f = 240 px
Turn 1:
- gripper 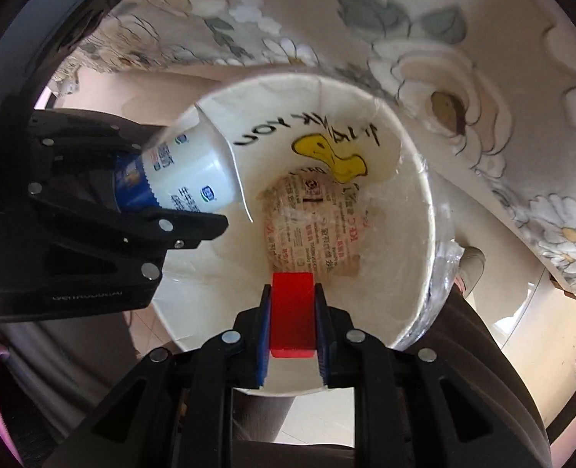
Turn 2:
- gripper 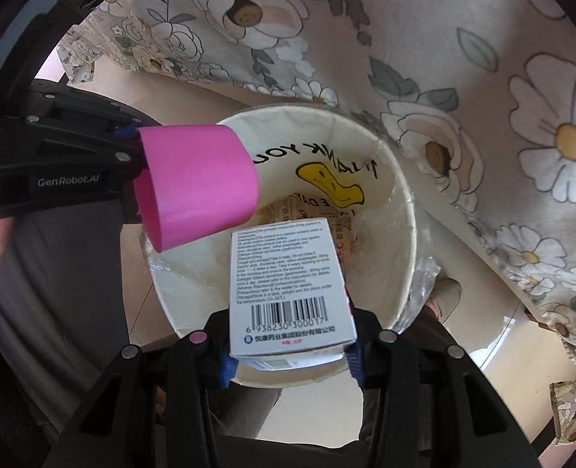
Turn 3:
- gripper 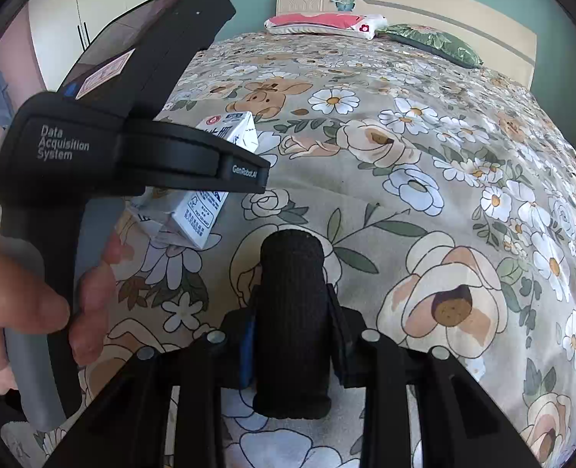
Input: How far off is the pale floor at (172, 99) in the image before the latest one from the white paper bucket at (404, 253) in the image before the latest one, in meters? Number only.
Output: 0.806
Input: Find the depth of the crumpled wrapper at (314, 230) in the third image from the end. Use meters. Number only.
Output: 0.415
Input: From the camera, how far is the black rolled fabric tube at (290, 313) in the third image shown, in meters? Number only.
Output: 0.086
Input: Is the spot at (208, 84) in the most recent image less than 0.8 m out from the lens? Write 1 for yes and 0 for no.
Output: 1
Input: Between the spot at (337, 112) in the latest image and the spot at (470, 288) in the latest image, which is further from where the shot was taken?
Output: spot at (337, 112) in the latest image
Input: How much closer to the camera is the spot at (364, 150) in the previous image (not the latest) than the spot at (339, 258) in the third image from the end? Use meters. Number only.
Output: 0.207
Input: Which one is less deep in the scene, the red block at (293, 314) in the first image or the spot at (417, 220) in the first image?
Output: red block at (293, 314) in the first image
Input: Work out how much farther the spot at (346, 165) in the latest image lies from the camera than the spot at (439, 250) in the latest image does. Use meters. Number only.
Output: 0.053
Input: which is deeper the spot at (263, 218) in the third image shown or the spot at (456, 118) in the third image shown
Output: spot at (456, 118) in the third image shown
